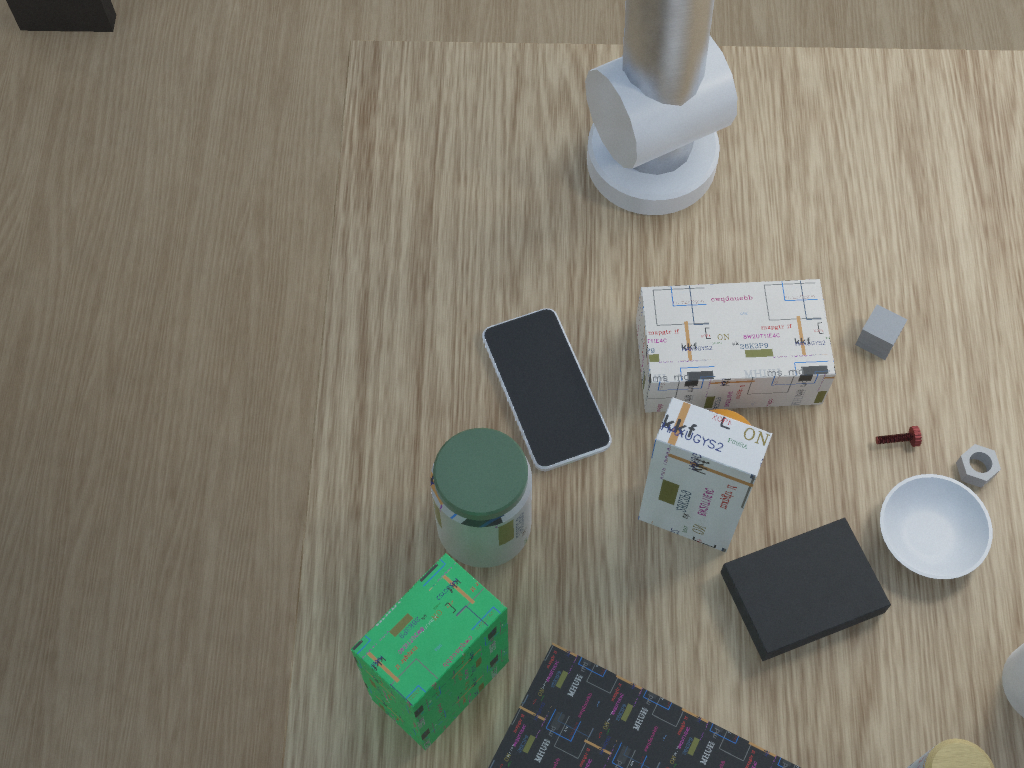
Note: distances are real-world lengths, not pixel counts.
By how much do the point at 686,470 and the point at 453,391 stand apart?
11.16 inches

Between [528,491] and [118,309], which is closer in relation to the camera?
[528,491]

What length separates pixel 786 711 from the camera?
1196mm

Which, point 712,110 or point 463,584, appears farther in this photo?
point 712,110

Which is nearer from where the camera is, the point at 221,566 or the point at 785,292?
the point at 785,292

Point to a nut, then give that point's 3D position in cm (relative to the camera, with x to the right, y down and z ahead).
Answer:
(983,457), at (43.4, 6.8, 128.8)

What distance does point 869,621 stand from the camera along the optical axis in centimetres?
123.0

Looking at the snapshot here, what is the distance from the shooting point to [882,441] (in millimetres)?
1292

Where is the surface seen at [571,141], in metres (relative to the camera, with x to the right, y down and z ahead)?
(0.062, -0.253, 1.456)

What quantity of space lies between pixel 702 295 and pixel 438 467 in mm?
317

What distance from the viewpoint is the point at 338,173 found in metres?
1.441

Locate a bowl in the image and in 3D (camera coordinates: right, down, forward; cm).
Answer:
[936,526], at (38.4, 12.9, 126.4)

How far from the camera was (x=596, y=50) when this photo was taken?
1508 millimetres

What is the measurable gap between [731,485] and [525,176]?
18.02 inches

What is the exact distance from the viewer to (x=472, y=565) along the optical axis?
1.245 meters

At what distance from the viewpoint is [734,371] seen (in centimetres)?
126.6

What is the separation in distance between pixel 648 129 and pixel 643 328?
0.185m

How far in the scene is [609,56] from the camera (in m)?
1.504

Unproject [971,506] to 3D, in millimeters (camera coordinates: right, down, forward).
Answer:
(413, 110, 1258)
